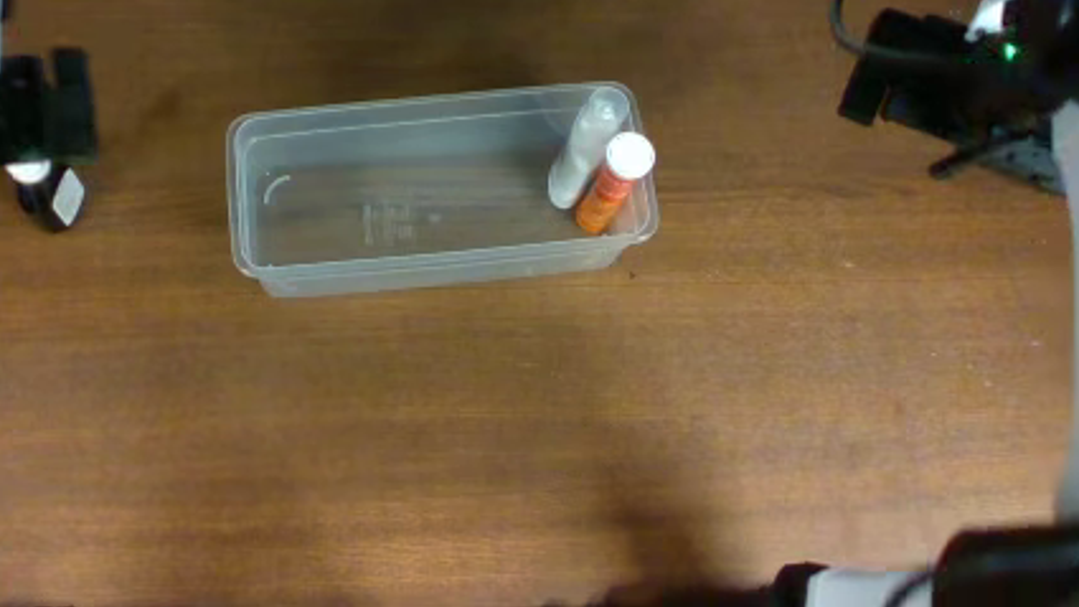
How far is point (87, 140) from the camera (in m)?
0.700
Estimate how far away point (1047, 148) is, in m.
0.641
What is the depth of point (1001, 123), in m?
0.603
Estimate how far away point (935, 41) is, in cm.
65.7
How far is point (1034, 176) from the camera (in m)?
0.646
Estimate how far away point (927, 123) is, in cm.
65.1
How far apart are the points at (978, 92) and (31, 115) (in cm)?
52.0
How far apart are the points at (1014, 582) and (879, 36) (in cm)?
34.0
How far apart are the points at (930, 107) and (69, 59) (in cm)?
50.0
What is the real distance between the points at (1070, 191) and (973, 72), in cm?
13.5
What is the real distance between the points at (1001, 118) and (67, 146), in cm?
52.2
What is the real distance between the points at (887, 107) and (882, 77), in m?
0.029
